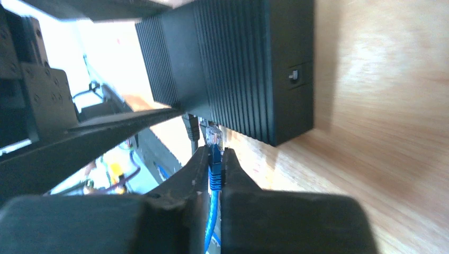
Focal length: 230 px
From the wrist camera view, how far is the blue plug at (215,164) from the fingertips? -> Right now, the blue plug at (215,164) is 15 mm from the gripper tips.
